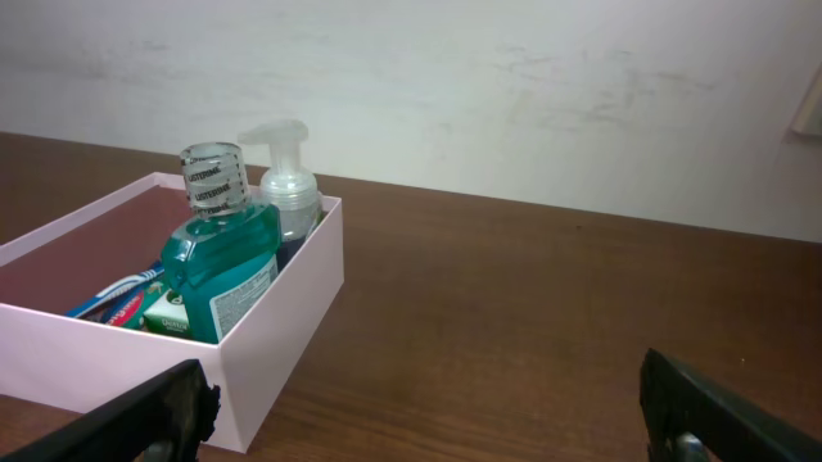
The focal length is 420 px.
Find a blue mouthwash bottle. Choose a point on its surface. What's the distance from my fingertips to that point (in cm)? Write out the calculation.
Where the fingertips would meet: pixel (406, 382), depth ≈ 9.5 cm
Blue mouthwash bottle: pixel (218, 257), depth ≈ 23.5 cm
Forward = object depth − fingertip depth = 23.5 − 9.5 = 14.0 cm
Right of the fingertips ≈ -10.6 cm
Down from the fingertips ≈ -1.9 cm
Distance = √(forward² + right² + down²) = √(14.0² + (-10.6)² + (-1.9)²) = 17.7 cm
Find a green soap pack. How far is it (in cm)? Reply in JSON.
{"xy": [163, 316], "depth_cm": 32.6}
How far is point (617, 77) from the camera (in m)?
0.519
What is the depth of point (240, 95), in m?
0.640
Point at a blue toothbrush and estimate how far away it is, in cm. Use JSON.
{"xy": [130, 281], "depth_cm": 36.1}
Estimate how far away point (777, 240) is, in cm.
55.4
